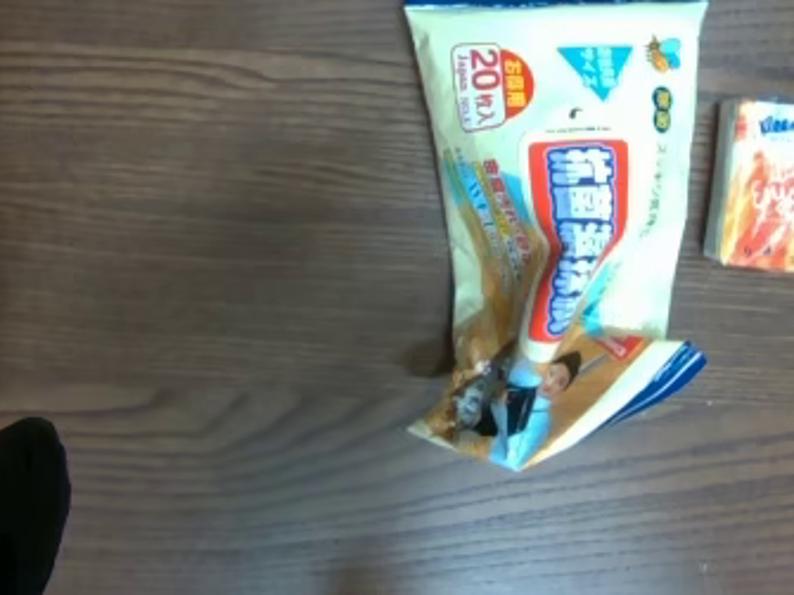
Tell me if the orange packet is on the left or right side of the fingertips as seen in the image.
right
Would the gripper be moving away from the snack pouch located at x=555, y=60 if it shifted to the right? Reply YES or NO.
NO
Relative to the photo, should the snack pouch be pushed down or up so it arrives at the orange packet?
down
